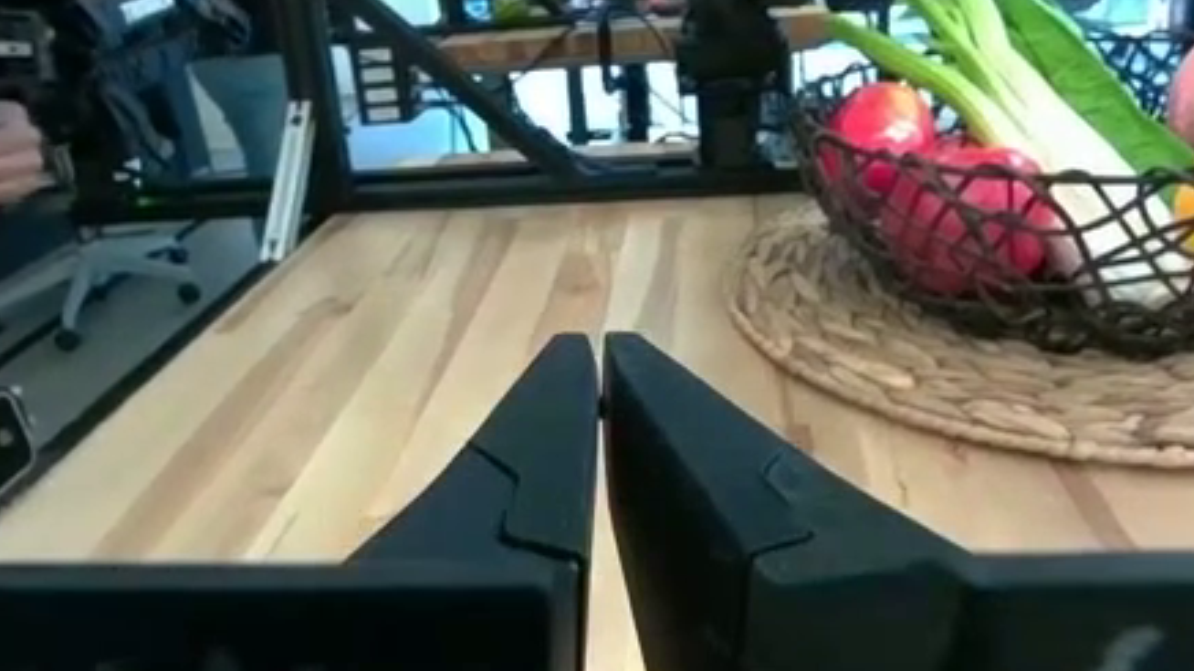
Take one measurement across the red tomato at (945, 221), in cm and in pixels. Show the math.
Real size ~ 7.8 cm
Edge pixels: (887, 237), (1041, 197)
Size in the image = sqrt((1041 - 887)**2 + (237 - 197)**2) = 159 px
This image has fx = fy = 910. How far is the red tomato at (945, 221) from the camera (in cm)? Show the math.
Depth = focal length * real size / size in the image = 910 * 7.8 / 159 = 44.6 cm
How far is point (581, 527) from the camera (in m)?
0.07
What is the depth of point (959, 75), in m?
0.51
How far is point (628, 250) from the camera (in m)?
0.65
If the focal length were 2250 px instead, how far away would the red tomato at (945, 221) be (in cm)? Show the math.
Depth = focal length * real size / size in the image = 2250 * 7.8 / 159 = 110.4 cm
